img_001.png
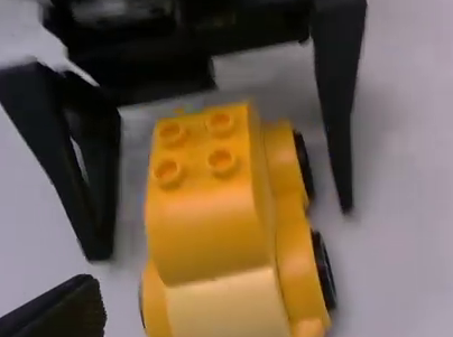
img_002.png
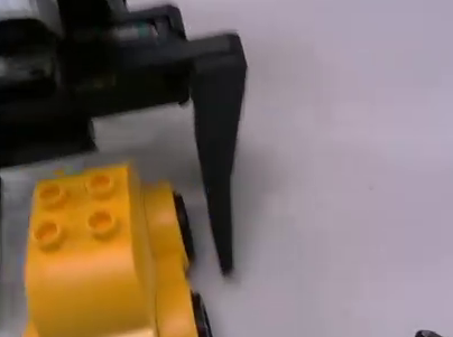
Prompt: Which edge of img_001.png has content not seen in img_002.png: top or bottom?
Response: bottom

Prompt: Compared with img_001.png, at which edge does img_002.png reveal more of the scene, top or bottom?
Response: top

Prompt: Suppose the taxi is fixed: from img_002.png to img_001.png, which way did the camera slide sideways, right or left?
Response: left

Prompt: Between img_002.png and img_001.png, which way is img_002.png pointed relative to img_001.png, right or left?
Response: right

